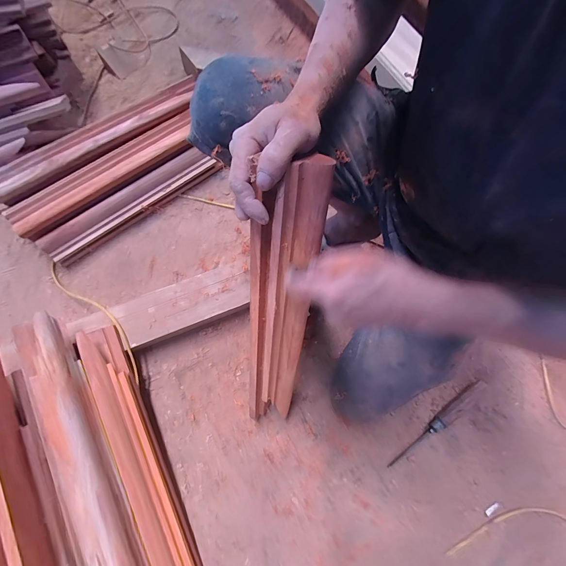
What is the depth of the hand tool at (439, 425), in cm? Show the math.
Edge pixels: (390, 467), (483, 381)
Real span parallel to the image plane ≈ 28.1 cm
Span in pixels = √((483 - 390)² + (467 - 381)²) = 127 px
Focal length ≈ 300 px
Distance = focal length · real span / span in pixels = 300 · 28.1 / 127 = 66.4 cm
